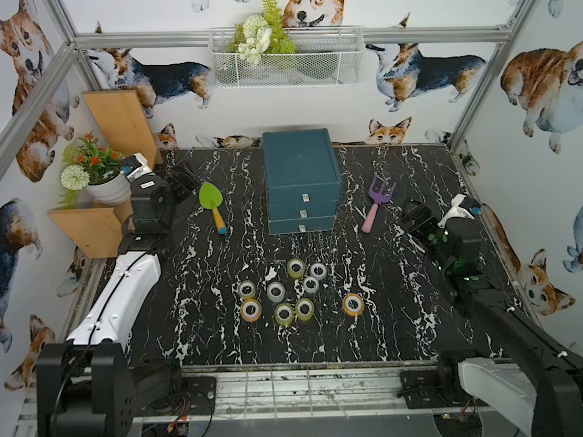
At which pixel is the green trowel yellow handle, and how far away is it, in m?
(210, 197), 1.103 m
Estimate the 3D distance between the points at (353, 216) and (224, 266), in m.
0.412
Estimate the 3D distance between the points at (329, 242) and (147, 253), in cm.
56.4
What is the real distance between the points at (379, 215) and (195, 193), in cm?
58.6
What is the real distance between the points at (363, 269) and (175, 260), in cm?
52.2
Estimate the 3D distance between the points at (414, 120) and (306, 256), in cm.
63.3
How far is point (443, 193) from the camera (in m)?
1.114
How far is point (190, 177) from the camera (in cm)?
75.9
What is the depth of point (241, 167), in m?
1.190
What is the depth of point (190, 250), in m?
0.988
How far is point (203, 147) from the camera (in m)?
1.274
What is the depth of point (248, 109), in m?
1.167
